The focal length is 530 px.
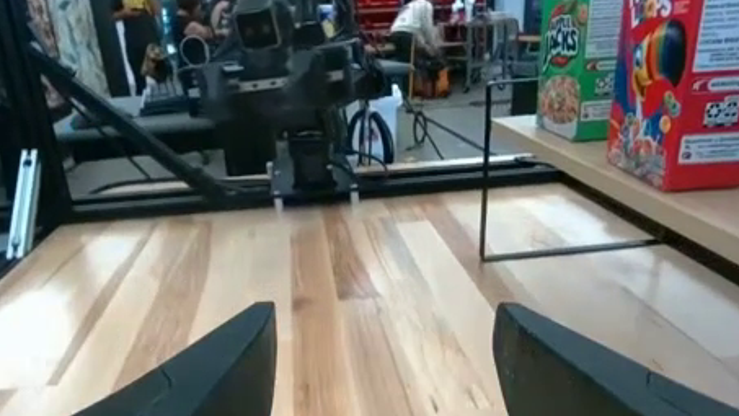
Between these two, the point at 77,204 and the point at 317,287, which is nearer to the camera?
the point at 317,287

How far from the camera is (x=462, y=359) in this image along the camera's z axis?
0.395m

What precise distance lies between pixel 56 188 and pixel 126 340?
388 millimetres

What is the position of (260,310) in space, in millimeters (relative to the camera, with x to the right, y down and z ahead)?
(-21, 20, 98)

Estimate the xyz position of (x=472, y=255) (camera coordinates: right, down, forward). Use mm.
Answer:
(109, 51, 570)

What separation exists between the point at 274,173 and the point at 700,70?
582 mm

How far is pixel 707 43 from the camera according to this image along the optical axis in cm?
26.3

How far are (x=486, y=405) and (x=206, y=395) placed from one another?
320mm

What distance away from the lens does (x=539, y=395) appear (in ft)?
0.282

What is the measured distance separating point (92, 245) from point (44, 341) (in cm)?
21.9

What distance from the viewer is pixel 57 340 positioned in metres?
0.424

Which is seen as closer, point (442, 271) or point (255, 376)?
point (255, 376)

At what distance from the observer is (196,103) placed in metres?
0.570

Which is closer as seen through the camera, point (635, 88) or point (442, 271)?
point (635, 88)

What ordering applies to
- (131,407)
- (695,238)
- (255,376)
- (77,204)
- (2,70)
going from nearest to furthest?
(131,407) < (255,376) < (695,238) < (2,70) < (77,204)

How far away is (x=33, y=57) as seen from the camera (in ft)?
2.148

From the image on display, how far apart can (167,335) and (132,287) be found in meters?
0.108

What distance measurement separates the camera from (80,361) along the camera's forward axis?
15.60 inches

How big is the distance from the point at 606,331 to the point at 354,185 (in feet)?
1.352

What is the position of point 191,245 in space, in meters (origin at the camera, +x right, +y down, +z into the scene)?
(-0.211, 0.045, 0.612)

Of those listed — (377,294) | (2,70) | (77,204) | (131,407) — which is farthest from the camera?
(77,204)

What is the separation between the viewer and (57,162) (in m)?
0.698

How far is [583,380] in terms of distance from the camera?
7.4 cm
